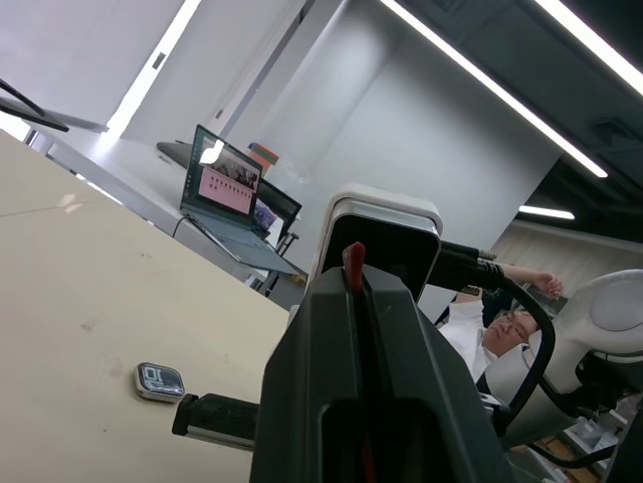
Where along the depth axis is the spot at x=108, y=290, counting from the camera?
approximately 15.1 in
depth check: the spot at x=388, y=306 vs the spot at x=431, y=224, which is farther
the spot at x=431, y=224
Which is at less depth: the spot at x=87, y=341 or the spot at x=395, y=299?
the spot at x=395, y=299
Judging from the image, how far is the spot at x=431, y=224 from the spot at x=388, y=306?
approximately 3.2 in
Please tell me the depth of the spot at x=468, y=255 as seen from the camera.
approximately 6.1 in
What depth would a depth sensor at the camera report for the spot at x=140, y=338?
approximately 13.7 in
Estimate the real-world distance between the spot at x=140, y=338 and the spot at x=468, y=255.
approximately 11.9 in
